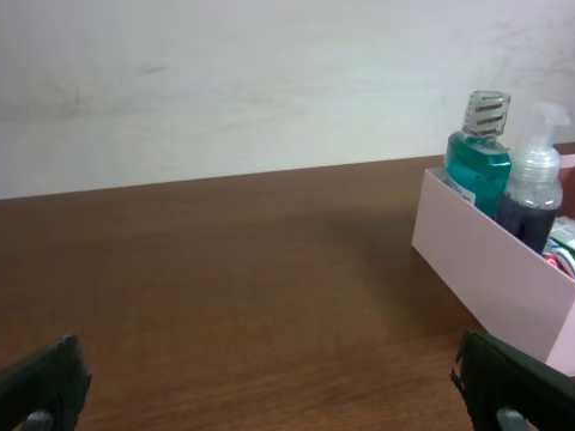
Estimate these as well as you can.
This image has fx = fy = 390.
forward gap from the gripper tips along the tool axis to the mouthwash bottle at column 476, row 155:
9.9 inches
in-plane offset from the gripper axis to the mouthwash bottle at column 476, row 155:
Right 6.7 inches / down 1.1 inches
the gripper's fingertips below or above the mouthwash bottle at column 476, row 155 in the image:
Below
